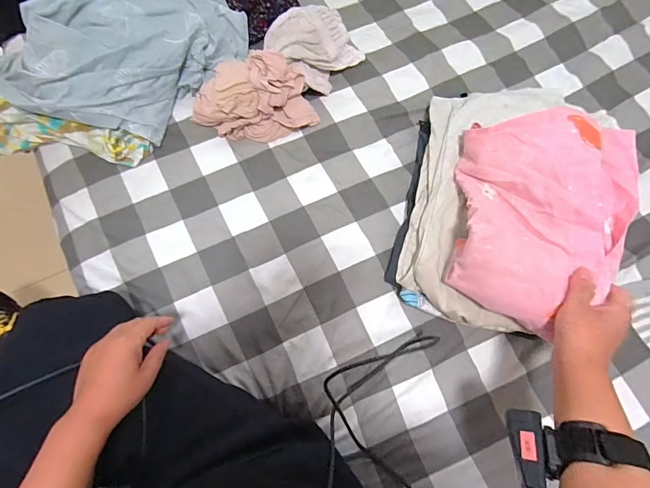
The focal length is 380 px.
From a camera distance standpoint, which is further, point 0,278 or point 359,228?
point 0,278

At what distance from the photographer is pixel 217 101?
0.576 meters

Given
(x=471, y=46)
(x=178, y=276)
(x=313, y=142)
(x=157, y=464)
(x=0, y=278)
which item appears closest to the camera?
(x=157, y=464)

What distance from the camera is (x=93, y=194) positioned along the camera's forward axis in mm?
578

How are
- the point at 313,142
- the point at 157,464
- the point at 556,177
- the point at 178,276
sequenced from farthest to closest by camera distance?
the point at 313,142 → the point at 178,276 → the point at 556,177 → the point at 157,464

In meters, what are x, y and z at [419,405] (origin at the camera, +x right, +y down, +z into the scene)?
(0.126, 0.219, 0.562)

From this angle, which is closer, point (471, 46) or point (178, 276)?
point (178, 276)

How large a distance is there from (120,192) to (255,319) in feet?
0.988

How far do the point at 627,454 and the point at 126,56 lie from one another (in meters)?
0.755

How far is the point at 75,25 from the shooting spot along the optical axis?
1.671 feet

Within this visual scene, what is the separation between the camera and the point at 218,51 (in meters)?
0.608

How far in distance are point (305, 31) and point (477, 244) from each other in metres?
0.447

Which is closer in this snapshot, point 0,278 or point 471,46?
point 471,46

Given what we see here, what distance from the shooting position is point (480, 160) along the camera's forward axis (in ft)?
1.753

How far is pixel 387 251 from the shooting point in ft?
1.953

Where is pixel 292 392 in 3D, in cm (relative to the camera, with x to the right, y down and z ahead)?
(-5.0, 21.1, 56.1)

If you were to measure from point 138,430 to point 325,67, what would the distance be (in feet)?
1.946

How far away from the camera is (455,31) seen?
706mm

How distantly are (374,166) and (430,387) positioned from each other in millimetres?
340

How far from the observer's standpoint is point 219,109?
0.582 m

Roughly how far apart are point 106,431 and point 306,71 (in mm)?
560

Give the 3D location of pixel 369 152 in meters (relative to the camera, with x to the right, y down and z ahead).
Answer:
(0.073, -0.156, 0.645)

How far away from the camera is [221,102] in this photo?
1.892 ft
